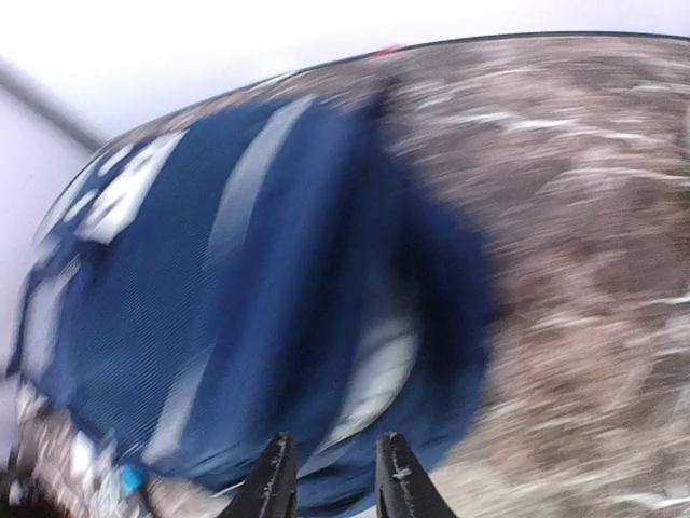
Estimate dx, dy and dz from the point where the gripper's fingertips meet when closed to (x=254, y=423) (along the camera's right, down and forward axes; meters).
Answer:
(-0.036, 0.021, 0.058)

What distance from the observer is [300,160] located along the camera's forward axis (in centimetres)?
20.0

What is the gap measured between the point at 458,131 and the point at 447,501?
1.096ft

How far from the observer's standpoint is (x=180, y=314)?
17.8 centimetres

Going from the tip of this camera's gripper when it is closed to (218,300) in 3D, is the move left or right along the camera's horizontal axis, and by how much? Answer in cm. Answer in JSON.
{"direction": "left", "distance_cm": 5.8}

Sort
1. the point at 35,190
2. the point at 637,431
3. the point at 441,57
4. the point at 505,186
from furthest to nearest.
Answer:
the point at 35,190 > the point at 441,57 > the point at 505,186 > the point at 637,431

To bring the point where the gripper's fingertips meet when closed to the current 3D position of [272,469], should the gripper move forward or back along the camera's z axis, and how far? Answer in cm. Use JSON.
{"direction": "back", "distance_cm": 2.2}

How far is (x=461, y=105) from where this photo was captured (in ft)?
1.157

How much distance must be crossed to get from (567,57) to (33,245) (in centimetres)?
98.5

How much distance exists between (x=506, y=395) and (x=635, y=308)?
127 mm

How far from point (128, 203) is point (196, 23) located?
1.173 ft

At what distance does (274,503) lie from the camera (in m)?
0.061

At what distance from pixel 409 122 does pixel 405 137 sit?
0.84 inches

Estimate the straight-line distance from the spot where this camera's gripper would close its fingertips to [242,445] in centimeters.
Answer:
7.6

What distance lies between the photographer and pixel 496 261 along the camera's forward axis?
0.934 ft

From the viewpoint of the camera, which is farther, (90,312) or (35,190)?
(35,190)

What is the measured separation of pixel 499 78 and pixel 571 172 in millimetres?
142

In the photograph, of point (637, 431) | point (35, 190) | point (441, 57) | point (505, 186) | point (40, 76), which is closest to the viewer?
point (637, 431)

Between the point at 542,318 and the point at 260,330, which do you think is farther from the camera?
the point at 542,318

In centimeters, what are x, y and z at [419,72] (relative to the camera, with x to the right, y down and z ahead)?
(10.0, -22.1, 39.2)

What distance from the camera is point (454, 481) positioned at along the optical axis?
0.235 meters

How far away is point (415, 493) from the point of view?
0.206 feet

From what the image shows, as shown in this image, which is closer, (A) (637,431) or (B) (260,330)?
(B) (260,330)

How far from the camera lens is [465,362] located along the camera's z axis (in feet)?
0.832

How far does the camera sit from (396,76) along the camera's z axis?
15.92 inches

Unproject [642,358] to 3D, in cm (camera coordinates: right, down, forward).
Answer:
(23.4, 7.6, 20.8)

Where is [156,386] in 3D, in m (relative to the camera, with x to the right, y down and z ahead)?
(-0.092, 0.066, 0.168)
